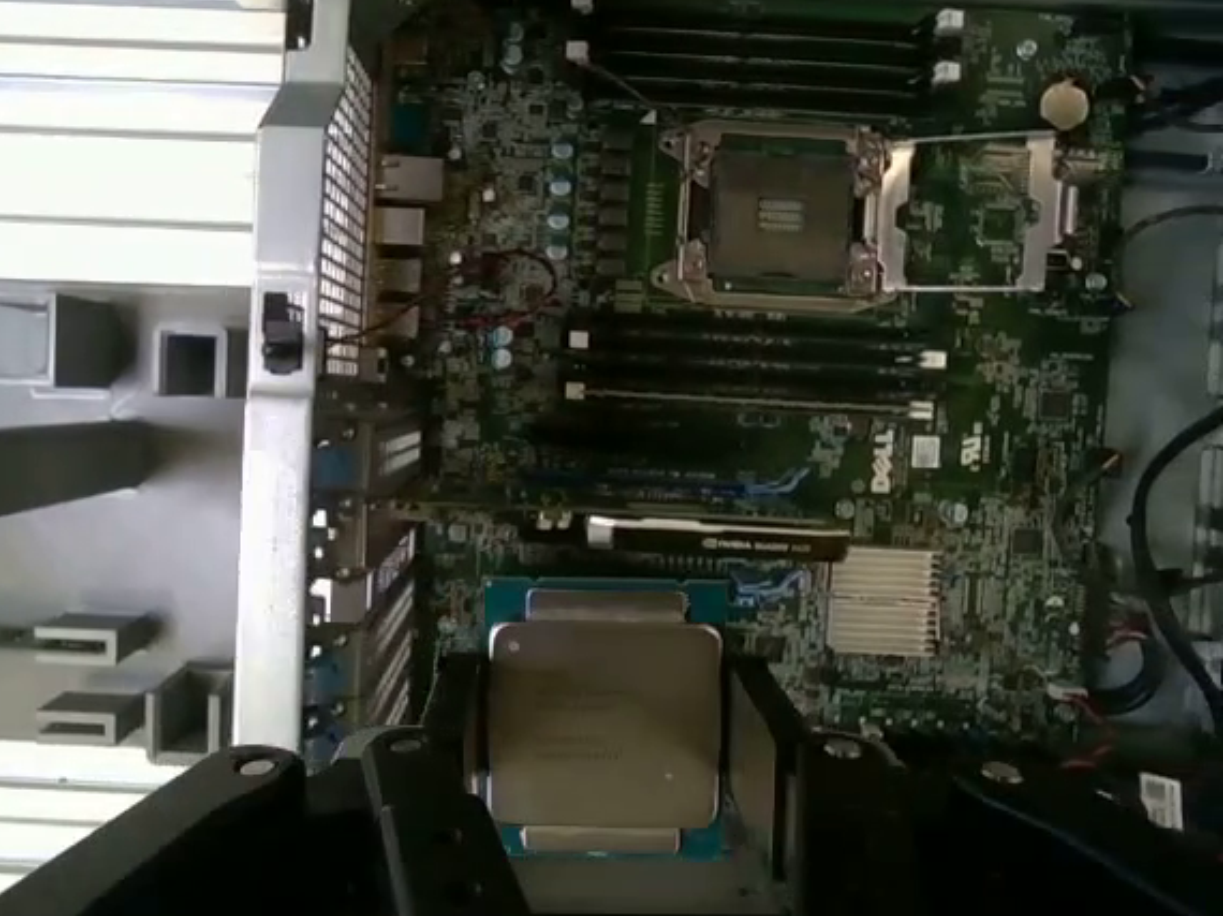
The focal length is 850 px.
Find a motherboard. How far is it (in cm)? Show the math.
Position in the image: (758, 307)
Endpoints: (396, 351), (1105, 376)
Size in pixels = sqrt((1105 - 396)**2 + (376 - 351)**2) = 709 px
Physical size ~ 30.0 cm
Depth = focal length * physical size / size in pixels = 850 * 30.0 / 709 = 36.0 cm
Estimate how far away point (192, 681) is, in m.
0.372
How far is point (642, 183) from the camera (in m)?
0.353
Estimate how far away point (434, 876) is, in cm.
8.2
